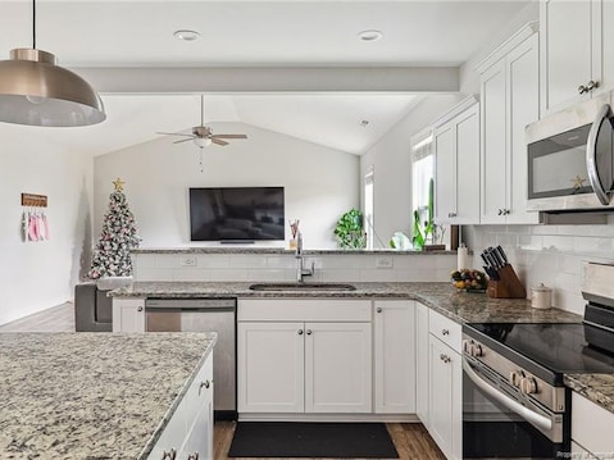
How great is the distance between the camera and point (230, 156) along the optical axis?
8995 millimetres

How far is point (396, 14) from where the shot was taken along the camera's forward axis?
2.80 metres

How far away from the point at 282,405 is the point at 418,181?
3140mm

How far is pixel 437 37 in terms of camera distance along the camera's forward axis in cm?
314

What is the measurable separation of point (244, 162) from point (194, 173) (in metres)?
0.98

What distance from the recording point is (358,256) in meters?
3.57

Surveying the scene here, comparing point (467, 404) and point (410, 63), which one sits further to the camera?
point (410, 63)

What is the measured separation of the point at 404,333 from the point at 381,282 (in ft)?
2.01

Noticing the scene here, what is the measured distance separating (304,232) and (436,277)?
5624mm

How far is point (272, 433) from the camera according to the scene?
2925mm

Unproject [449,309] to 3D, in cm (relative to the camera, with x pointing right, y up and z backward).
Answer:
(71, -40, -242)

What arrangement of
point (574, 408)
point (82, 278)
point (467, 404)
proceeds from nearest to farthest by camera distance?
point (574, 408) < point (467, 404) < point (82, 278)

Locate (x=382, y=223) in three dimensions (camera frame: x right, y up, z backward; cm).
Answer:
(111, 9, -710)

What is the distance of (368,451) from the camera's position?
2731mm

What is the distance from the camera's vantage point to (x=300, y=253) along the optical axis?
3500 mm

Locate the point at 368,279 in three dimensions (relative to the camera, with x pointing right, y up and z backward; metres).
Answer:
(0.45, -0.37, -3.58)

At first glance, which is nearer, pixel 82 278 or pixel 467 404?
pixel 467 404

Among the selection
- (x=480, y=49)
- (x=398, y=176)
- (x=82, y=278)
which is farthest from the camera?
(x=82, y=278)

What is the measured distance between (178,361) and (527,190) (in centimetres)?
158

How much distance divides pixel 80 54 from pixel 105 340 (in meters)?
2.48

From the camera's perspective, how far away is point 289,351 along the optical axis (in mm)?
2986

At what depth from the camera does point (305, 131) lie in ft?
27.0

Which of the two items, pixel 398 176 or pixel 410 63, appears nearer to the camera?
pixel 410 63
